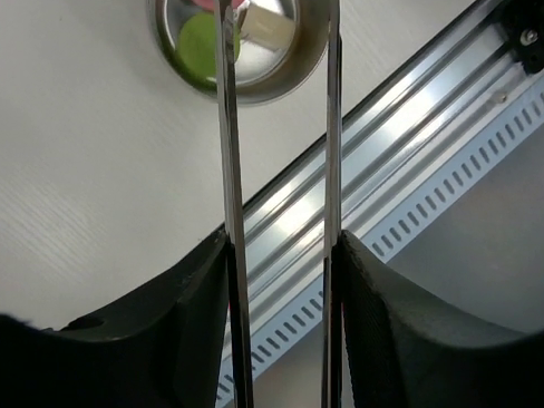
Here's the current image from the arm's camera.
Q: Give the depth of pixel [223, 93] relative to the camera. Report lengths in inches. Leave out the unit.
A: 12.5
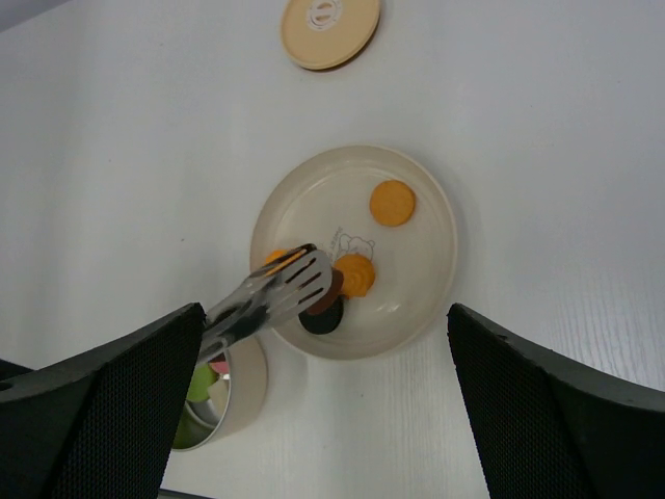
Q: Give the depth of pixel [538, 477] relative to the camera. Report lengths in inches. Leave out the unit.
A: 3.3
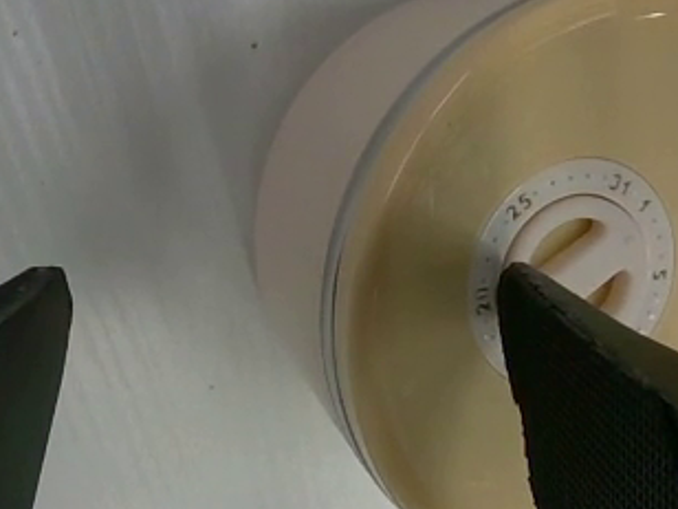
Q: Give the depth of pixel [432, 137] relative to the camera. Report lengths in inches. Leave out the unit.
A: 5.5
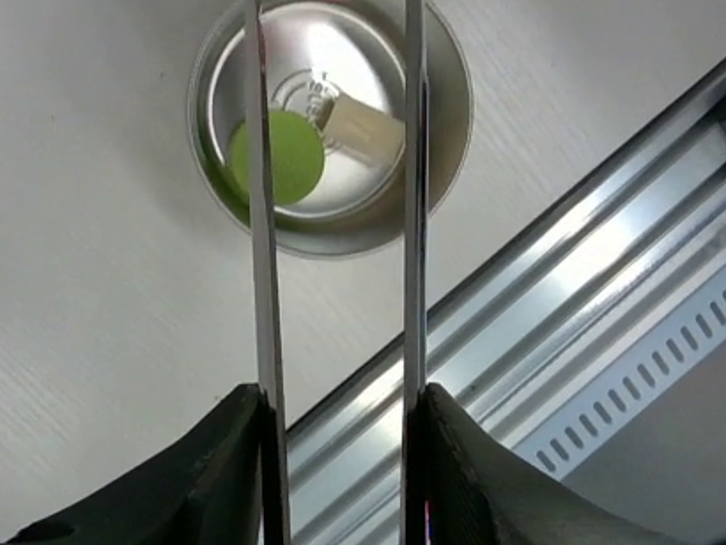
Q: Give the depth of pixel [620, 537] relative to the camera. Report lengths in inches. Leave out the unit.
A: 2.8
